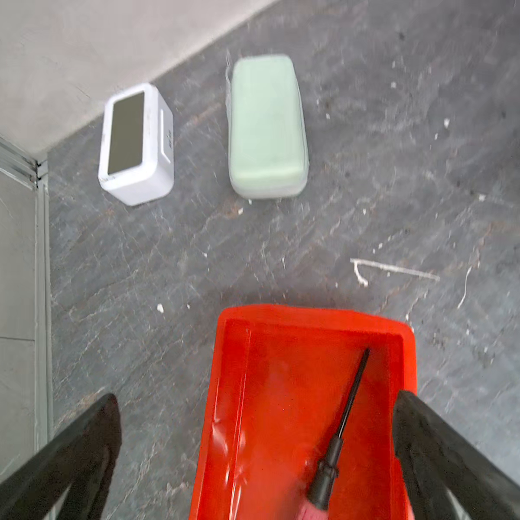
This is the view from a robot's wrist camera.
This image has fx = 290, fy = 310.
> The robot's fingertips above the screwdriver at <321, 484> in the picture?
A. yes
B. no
A
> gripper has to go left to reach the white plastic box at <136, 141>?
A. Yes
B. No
A
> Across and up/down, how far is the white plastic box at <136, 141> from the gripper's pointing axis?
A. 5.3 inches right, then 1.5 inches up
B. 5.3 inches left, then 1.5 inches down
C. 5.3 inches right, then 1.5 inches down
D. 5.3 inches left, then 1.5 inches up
D
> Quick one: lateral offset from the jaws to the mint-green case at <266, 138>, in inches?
0.6 inches right.
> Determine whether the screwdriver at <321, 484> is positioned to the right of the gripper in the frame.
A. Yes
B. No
A
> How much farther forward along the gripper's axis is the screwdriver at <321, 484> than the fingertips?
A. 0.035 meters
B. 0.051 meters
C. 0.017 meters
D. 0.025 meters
B
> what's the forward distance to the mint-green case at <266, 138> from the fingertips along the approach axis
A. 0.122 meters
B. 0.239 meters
B
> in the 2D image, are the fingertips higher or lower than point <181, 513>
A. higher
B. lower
A
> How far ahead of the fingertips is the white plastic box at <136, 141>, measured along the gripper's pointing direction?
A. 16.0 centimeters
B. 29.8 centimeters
B
